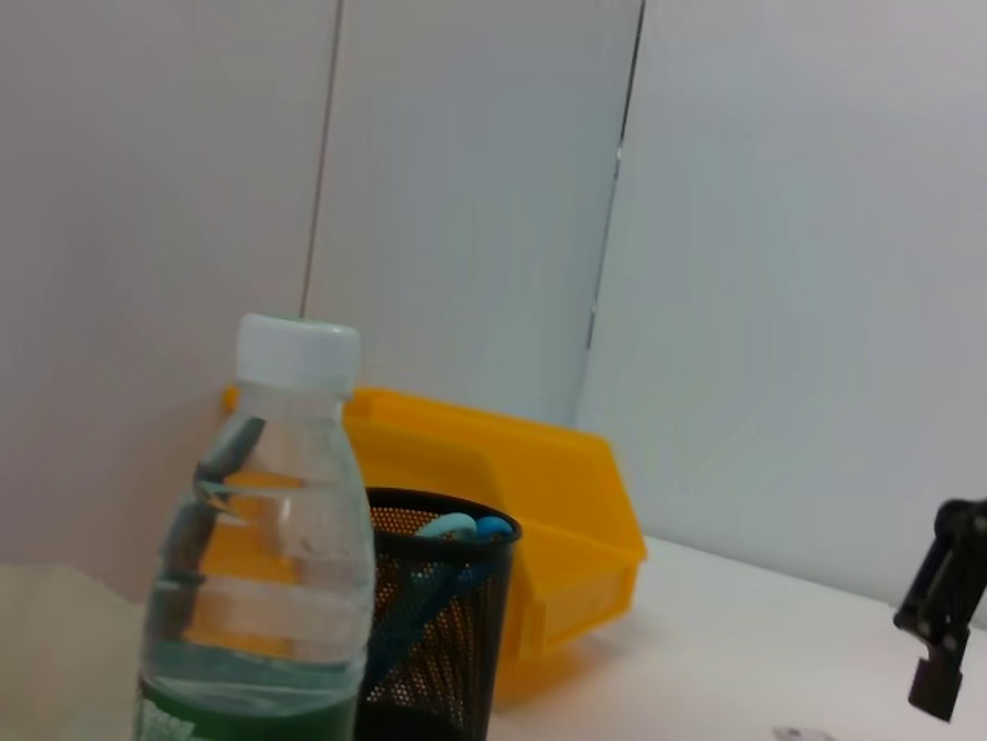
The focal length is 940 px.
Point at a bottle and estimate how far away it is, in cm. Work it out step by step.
Location: (255, 570)
Edge pixels: (174, 525), (374, 549)
Size in the image = sqrt((374 - 174)^2 + (549 - 525)^2) = 201 px
Actual size ≈ 5.2 cm
Distance from the camera = focal length * actual size / size in the image = 940 * 5.2 / 201 = 24.3 cm
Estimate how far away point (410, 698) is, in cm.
34.2
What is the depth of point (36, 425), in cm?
44.8
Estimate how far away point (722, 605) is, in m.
0.69
